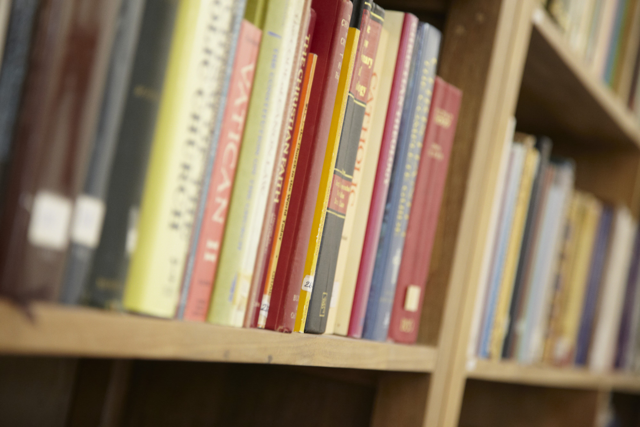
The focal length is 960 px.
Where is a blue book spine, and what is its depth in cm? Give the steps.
Position in the image: (403, 182)
Endpoints: (372, 338), (429, 25)
Apparent span = √((429 - 372)² + (338 - 25)²) = 318 px
Actual span ≈ 24.4 cm
Distance = focal length × actual span / apparent span = 960 × 24.4 / 318 = 73.7 cm
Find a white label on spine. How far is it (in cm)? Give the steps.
Position in the image: (50, 221)
Endpoints: (48, 248), (51, 192)
Apparent span = √((51 - 48)² + (248 - 192)²) = 56 px
Actual span ≈ 3.0 cm
Distance = focal length × actual span / apparent span = 960 × 3.0 / 56 = 51.4 cm
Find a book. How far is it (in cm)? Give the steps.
Position in the image: (363, 175)
Endpoints: (335, 331), (394, 11)
Apparent span = √((394 - 335)² + (331 - 11)²) = 325 px
Actual span ≈ 24.1 cm
Distance = focal length × actual span / apparent span = 960 × 24.1 / 325 = 71.2 cm
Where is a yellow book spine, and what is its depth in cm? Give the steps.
Position in the image: (326, 178)
Endpoints: (298, 332), (352, 27)
Apparent span = √((352 - 298)² + (332 - 27)²) = 310 px
Actual span ≈ 21.2 cm
Distance = focal length × actual span / apparent span = 960 × 21.2 / 310 = 65.7 cm
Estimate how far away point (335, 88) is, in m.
0.652
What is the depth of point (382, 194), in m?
0.726
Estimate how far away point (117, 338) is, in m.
0.534
